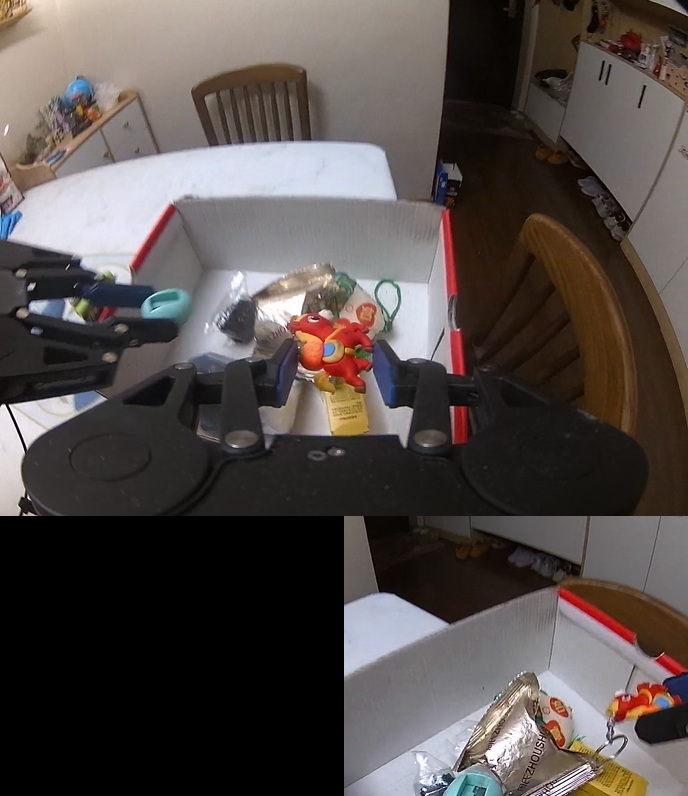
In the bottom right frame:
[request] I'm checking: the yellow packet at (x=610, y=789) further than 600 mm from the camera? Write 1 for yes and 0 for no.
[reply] 0
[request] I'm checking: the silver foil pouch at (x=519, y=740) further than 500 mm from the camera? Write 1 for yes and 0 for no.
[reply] 0
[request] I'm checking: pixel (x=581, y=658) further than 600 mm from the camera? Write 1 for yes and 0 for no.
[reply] 0
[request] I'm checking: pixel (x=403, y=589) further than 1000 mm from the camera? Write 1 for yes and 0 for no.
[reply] 1
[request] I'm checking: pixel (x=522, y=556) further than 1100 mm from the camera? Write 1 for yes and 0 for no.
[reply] 1
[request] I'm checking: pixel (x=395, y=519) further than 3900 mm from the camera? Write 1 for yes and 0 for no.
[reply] 0
